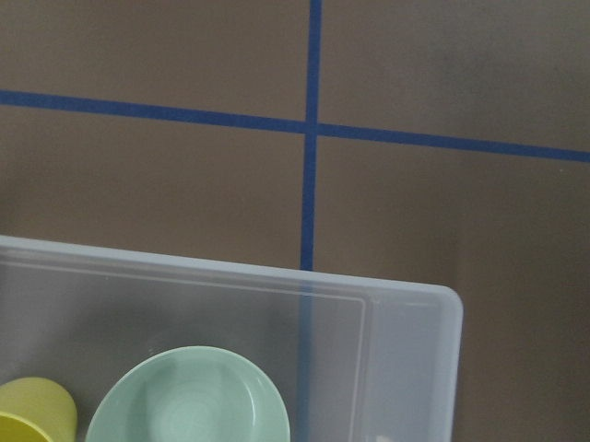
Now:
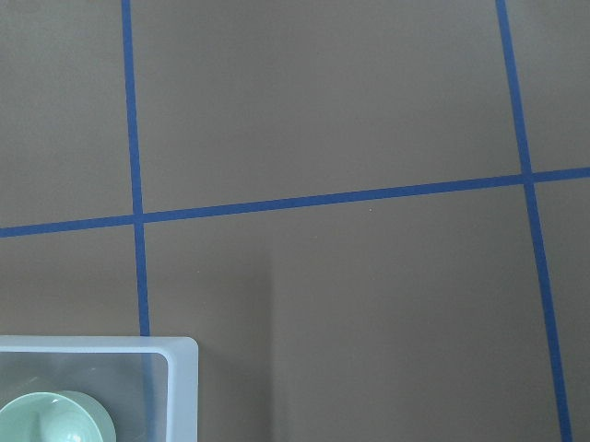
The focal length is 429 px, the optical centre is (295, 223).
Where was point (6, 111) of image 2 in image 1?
out of view
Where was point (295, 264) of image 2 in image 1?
[485, 217]
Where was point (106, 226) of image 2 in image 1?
[267, 131]
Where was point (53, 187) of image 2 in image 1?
[197, 62]
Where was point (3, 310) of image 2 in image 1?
[98, 224]
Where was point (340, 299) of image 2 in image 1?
[526, 264]
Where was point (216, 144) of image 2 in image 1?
[411, 58]
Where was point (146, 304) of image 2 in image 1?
[310, 241]
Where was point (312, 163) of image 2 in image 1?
[509, 106]
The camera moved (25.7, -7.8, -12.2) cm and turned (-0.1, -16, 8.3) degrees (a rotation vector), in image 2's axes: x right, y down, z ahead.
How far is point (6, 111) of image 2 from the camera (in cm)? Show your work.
In image 1: out of view, so can't triangulate
Depth ≈ 46.4 cm
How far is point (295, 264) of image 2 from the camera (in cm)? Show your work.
In image 1: (485, 217)
Lens distortion: small
Without the rotation = (485, 217) rotated by (0.1, 16, -8.3) degrees = (649, 173)
Shift in x = 649 − 295 = 354 px
Pixels from centre = 649 − 295 = 354 px
Depth = (focal length × move right − pixels from centre × move ahead) / shift = (429 × 25.7 − 354 × (-12.2)) / 354 = (11025.3 − (-4318.8)) / 354 = 15344.1 / 354 = 43.3 cm
